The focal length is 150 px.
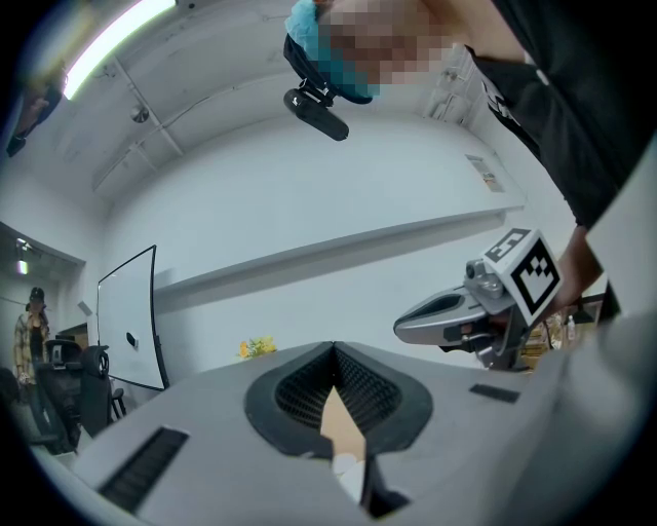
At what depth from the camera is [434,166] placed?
3.515ft

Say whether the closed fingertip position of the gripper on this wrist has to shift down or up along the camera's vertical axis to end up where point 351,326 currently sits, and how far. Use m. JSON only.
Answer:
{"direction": "down", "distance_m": 0.317}

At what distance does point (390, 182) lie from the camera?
0.986m

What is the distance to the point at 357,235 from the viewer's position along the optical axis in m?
0.896

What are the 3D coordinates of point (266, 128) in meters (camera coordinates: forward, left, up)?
(1.157, 0.618, 1.311)

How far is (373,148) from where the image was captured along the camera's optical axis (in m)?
1.086

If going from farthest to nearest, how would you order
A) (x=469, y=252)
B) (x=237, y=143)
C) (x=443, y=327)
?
1. (x=237, y=143)
2. (x=469, y=252)
3. (x=443, y=327)

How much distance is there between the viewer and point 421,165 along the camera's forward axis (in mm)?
1060

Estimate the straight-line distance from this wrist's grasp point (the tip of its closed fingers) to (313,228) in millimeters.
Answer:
814

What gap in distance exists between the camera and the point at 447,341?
0.444 ft

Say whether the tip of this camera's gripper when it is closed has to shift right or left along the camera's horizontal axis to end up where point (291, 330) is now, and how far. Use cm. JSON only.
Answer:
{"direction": "left", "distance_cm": 24.2}

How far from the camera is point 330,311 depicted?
89.6 centimetres

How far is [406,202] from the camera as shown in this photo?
942 millimetres

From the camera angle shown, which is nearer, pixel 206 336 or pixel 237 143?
pixel 206 336

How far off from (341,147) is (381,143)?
1.233 feet

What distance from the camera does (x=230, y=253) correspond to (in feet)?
2.726

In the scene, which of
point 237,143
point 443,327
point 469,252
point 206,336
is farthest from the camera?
point 237,143

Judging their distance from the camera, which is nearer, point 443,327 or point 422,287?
point 443,327

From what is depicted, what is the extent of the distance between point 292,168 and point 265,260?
68.6 cm

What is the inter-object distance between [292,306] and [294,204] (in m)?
0.627

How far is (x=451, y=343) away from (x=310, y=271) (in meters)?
0.860

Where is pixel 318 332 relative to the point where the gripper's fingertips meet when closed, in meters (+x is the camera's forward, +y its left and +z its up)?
(0.757, 0.075, -0.352)

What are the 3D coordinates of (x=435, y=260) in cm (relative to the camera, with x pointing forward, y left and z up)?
(97.8, -75.1, 2.4)

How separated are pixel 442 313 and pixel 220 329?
1.169 meters

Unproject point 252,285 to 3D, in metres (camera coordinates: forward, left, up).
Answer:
(0.929, 0.502, -0.137)

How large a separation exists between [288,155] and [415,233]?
1.124 m

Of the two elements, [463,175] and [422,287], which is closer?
[422,287]
